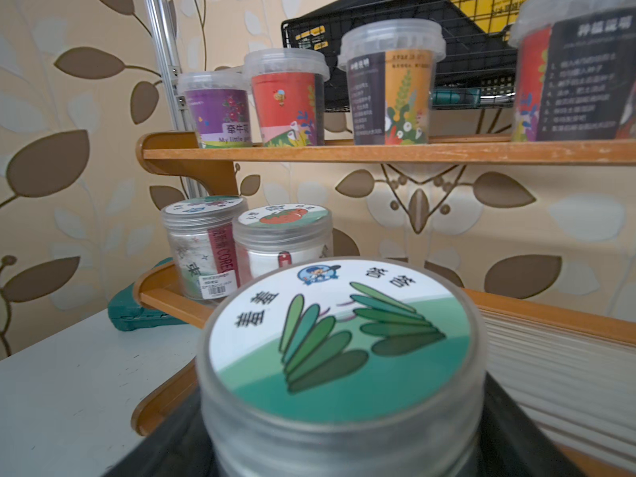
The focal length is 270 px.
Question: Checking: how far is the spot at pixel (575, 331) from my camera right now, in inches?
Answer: 7.6 in

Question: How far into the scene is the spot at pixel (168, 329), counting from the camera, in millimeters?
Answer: 513 mm

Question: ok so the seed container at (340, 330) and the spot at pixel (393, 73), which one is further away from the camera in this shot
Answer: the spot at pixel (393, 73)

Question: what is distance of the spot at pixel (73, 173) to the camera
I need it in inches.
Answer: 22.1 in

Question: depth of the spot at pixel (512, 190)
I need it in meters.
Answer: 0.378 m

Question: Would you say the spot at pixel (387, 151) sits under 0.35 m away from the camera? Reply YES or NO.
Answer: YES

